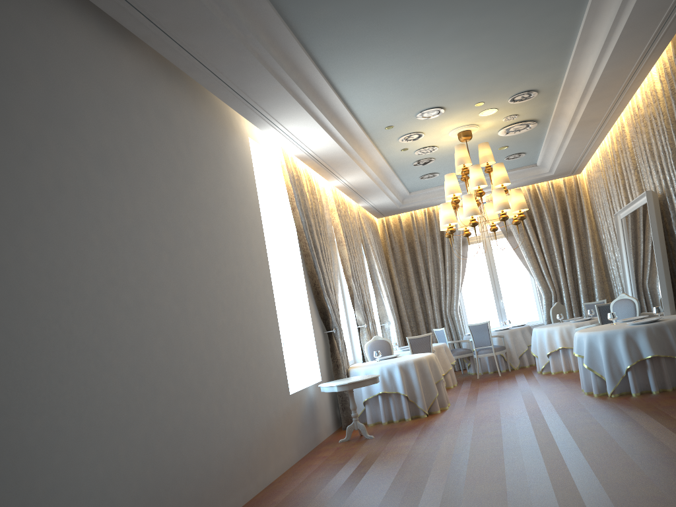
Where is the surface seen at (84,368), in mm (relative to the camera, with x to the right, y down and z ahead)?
(-1610, 731, 3714)

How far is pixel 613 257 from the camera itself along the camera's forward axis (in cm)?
1255

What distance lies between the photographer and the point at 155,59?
18.0 feet

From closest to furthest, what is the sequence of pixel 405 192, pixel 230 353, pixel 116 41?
pixel 116 41 → pixel 230 353 → pixel 405 192

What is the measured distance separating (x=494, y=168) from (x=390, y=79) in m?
2.91

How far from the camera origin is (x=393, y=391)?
332 inches

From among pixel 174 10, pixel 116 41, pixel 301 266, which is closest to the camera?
pixel 174 10

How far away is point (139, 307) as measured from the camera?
4.43 m

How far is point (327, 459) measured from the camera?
6.74 meters

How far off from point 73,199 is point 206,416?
7.20 ft

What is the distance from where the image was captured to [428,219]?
14.8 meters

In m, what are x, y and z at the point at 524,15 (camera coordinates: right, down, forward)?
(1.96, -2.50, 6.16)

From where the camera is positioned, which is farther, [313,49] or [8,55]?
[313,49]

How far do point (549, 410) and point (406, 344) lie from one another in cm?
717

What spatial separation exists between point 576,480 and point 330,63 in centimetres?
472

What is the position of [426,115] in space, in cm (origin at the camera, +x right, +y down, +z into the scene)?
(130, -204, 863)

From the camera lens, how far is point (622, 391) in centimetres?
748

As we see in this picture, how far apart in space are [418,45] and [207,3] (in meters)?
2.67

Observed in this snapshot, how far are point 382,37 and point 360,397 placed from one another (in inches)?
201

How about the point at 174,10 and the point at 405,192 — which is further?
the point at 405,192

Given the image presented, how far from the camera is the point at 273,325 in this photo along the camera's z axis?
277 inches

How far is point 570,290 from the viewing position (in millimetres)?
13573
